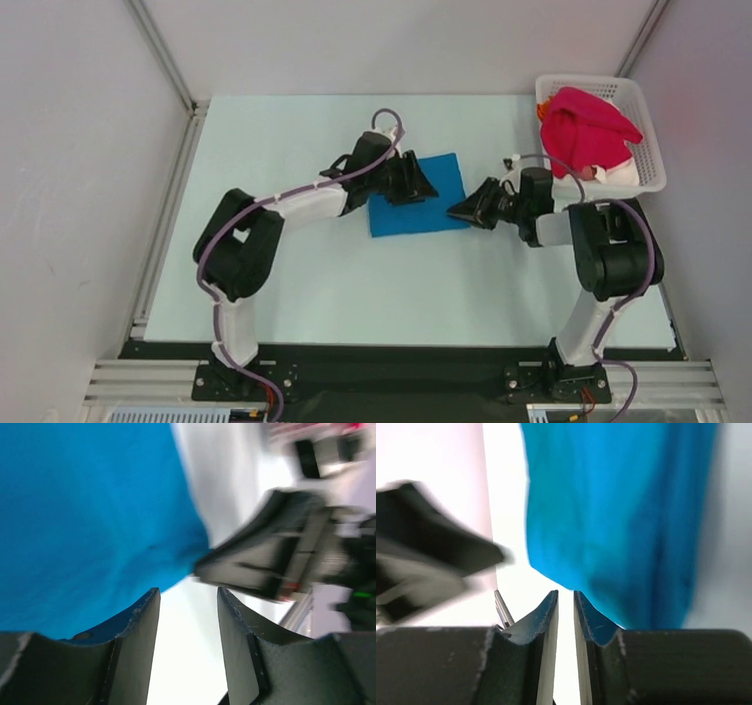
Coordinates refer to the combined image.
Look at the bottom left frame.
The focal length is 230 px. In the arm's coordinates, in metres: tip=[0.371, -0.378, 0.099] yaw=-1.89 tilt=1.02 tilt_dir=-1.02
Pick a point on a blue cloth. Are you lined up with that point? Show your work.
Blue cloth: pixel (88, 523)
Spot straight below the gripper: (123, 575)
Offset right in the picture: about -0.028 m
Offset up in the picture: about 0.046 m
Picture right, in the arm's axes = (cos(yaw), sin(yaw)) = (cos(-1.89), sin(-1.89)) = (-0.314, -0.949)
Picture up, in the arm's axes = (-sin(yaw), cos(yaw)) = (0.949, -0.314)
Move = offset right * picture right + offset up * picture up = -0.028 * (-0.314, -0.949) + 0.046 * (0.949, -0.314) = (0.052, 0.012) m
Goal = tip + move = (0.371, -0.378) + (0.052, 0.012) = (0.423, -0.366) m
Distance to move = sqrt(0.052^2 + 0.012^2) = 0.053 m
Lined up (within 0.02 m)? 0.053 >= 0.02, so no
